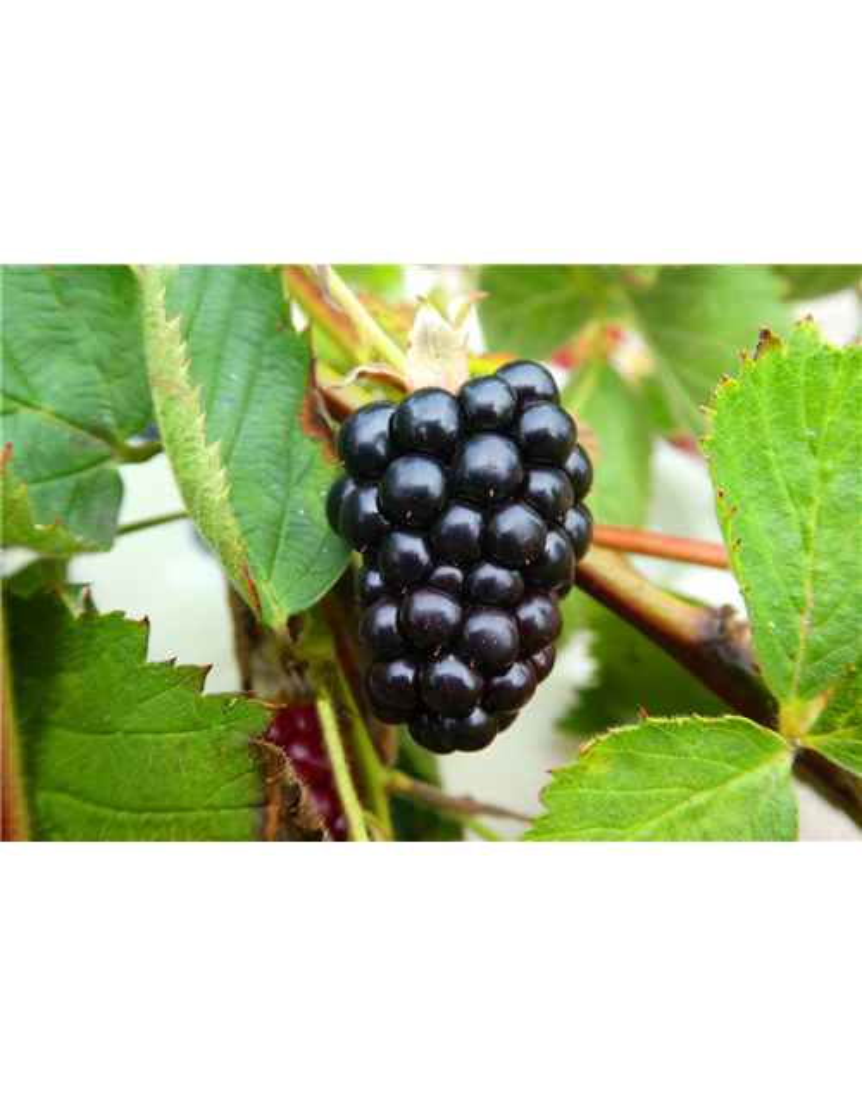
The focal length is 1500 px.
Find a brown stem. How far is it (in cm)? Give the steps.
Position in the image: (683, 632)
Edge pixels: (587, 558), (774, 706)
Apparent size = sqrt((774 - 587)^2 + (706 - 558)^2) = 238 px
Real size: about 2.2 cm
Depth = focal length * real size / apparent size = 1500 * 2.2 / 238 = 13.9 cm
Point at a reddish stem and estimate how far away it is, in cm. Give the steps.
Position in the image: (661, 545)
Edge pixels: (593, 533), (728, 558)
Apparent size = sqrt((728 - 593)^2 + (558 - 533)^2) = 137 px
Real size: about 1.3 cm
Depth = focal length * real size / apparent size = 1500 * 1.3 / 137 = 14.2 cm
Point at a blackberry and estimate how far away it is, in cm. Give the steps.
Position in the image: (461, 547)
Edge pixels: (443, 751), (478, 378)
Apparent size = sqrt((478 - 443)^2 + (751 - 378)^2) = 375 px
Real size: about 2.9 cm
Depth = focal length * real size / apparent size = 1500 * 2.9 / 375 = 11.6 cm
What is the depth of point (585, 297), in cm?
19.0
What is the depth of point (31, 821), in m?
0.116
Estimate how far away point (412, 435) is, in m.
0.116
